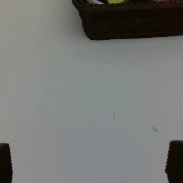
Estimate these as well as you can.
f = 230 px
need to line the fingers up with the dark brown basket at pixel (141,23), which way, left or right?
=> Right!
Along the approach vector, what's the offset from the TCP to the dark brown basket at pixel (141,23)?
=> That'd be 0.419 m.
